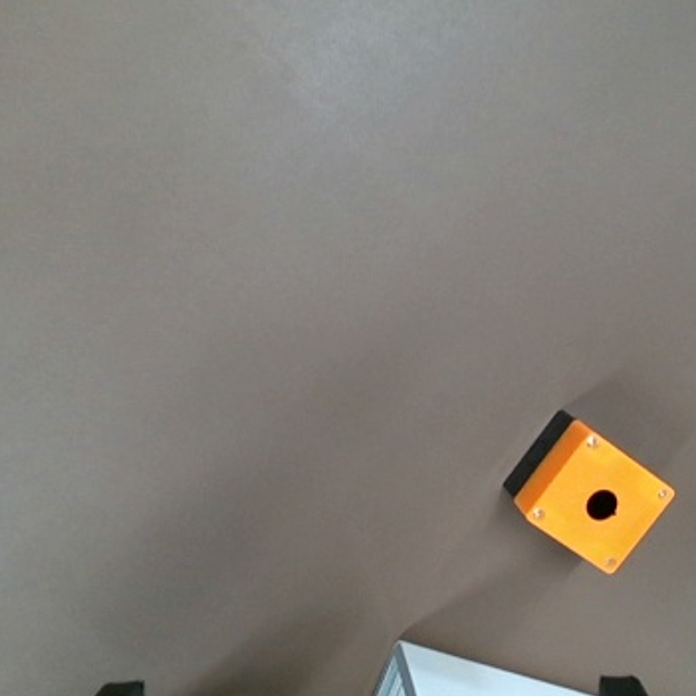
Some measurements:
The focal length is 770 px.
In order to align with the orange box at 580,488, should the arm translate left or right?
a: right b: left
a: right
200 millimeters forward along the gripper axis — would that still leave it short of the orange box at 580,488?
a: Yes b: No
a: Yes
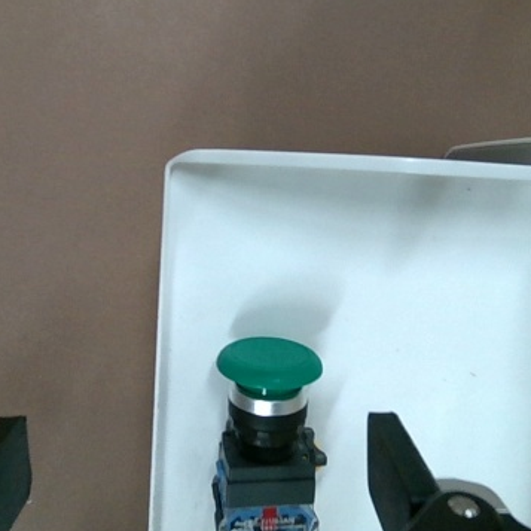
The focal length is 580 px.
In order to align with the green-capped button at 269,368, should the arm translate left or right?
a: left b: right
b: right
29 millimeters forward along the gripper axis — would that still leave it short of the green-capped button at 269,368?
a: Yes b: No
a: Yes
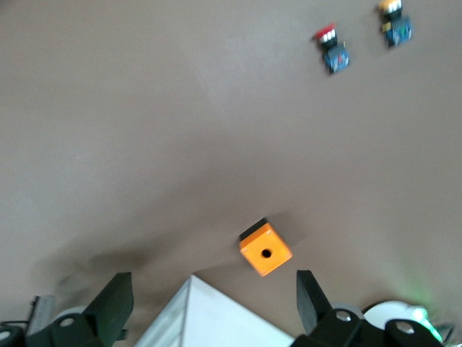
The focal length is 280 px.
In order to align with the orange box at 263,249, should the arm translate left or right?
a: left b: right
b: right
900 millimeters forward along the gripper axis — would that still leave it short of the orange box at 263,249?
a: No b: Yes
a: No
